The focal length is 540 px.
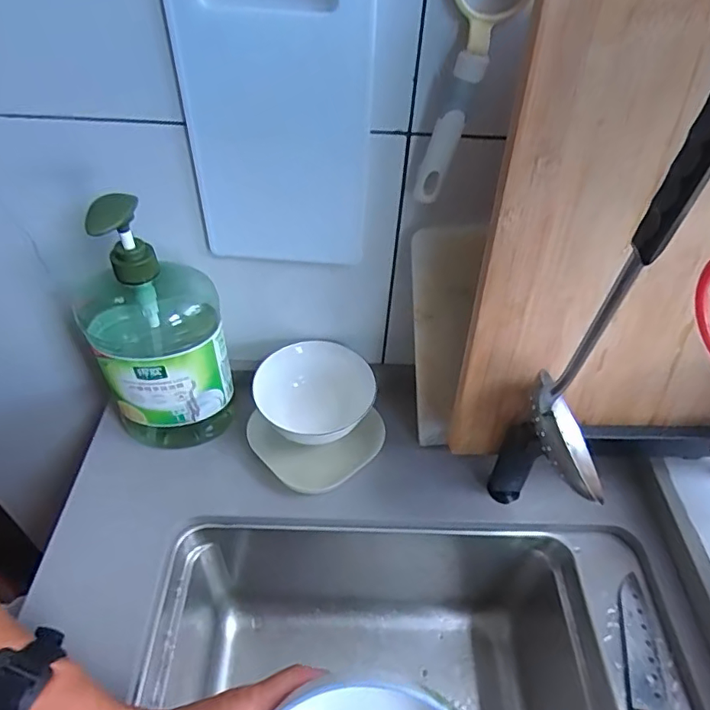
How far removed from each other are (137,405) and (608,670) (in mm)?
487

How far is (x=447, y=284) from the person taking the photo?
0.508m

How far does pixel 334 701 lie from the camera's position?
410 mm

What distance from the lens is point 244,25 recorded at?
384 millimetres

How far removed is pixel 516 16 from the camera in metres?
0.366

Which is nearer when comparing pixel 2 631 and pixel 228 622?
pixel 2 631

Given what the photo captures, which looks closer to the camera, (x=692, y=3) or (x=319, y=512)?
(x=692, y=3)

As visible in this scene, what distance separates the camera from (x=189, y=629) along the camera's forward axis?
2.053 ft

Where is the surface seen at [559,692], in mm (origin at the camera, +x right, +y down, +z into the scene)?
(225, 372, 590)

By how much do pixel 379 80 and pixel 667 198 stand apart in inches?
9.17

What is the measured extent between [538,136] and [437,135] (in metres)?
0.088

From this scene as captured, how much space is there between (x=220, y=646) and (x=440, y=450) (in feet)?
1.154

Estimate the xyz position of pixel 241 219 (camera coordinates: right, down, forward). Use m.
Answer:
(-0.109, -0.131, 0.516)

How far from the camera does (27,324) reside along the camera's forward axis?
1.982ft

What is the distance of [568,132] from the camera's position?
1.198 ft

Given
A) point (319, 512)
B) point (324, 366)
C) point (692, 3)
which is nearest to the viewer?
point (692, 3)

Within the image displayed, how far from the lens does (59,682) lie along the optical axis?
332 mm

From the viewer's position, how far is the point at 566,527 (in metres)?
0.544

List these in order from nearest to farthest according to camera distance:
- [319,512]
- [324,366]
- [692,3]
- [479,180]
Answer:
1. [692,3]
2. [479,180]
3. [319,512]
4. [324,366]

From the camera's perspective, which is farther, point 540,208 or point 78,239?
point 78,239

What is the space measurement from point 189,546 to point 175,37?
444 millimetres

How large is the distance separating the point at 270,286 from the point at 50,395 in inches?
13.10

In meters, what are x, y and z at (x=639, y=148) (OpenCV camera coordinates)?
(0.199, -0.145, 0.375)
